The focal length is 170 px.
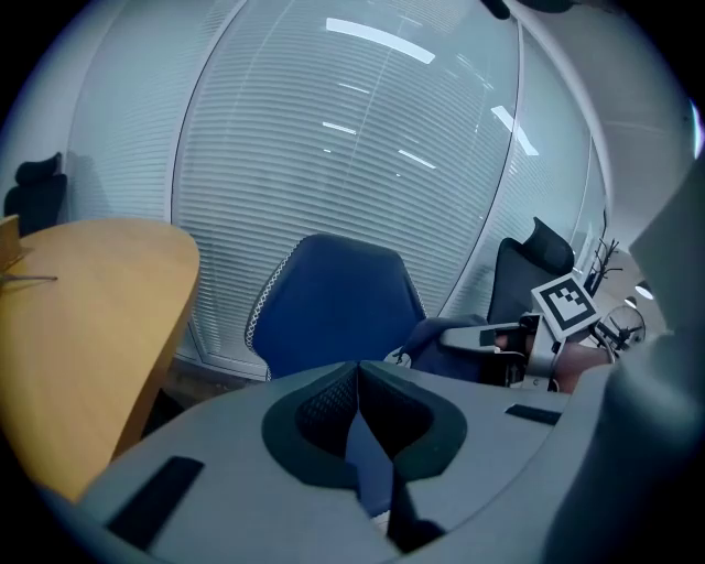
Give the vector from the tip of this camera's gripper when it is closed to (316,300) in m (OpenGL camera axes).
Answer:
(-0.085, 0.015, -0.229)

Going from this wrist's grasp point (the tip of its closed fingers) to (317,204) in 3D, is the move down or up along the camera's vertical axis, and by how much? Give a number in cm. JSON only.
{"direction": "up", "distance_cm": 26.7}

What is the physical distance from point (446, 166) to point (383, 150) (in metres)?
0.21

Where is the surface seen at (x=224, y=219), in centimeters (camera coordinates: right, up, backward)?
(-37.4, 18.1, -39.2)

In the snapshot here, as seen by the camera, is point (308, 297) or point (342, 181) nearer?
point (308, 297)

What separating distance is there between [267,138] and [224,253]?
1.184 ft

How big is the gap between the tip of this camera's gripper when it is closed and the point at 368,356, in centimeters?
38.1

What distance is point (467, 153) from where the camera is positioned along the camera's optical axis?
391mm

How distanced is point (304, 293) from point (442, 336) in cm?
25.6

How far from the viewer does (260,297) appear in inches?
10.59

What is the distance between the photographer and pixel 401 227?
487 millimetres

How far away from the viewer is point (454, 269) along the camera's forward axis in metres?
0.58

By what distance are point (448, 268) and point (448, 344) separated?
476 millimetres

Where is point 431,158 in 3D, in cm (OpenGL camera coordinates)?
(22.8, 36.6, -39.5)

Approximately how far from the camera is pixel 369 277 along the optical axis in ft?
1.27

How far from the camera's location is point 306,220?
44.1 cm

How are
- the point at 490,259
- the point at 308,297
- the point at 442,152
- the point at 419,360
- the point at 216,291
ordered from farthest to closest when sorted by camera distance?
1. the point at 490,259
2. the point at 216,291
3. the point at 442,152
4. the point at 308,297
5. the point at 419,360

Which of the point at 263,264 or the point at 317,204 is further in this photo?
the point at 263,264

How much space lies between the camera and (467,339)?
170 millimetres

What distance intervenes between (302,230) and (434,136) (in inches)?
19.03

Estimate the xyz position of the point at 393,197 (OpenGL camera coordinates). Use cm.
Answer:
(11.6, 24.5, -44.3)

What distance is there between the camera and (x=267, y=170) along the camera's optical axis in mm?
359

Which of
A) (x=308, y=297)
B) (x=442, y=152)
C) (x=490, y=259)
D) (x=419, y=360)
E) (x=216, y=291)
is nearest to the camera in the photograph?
(x=419, y=360)

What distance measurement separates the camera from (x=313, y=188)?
0.41 meters

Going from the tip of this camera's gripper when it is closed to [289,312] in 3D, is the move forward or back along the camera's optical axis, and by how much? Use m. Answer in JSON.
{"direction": "forward", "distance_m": 0.207}

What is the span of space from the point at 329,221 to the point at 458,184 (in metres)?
0.43

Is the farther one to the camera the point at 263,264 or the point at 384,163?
the point at 263,264
